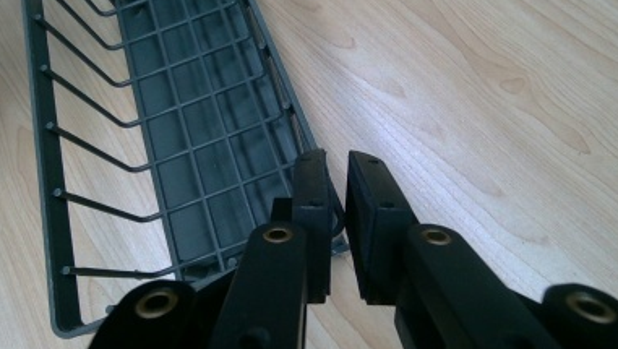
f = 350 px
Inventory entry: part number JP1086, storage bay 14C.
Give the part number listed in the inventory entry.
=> JP1086
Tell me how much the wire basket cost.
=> Can't tell from the photo
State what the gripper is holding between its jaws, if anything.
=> The gripper isn't holding anything between its jaws.
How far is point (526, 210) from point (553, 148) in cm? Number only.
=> 4.3
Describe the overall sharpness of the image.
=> Slightly soft and grainy
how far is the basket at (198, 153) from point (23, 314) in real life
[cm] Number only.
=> 13.7
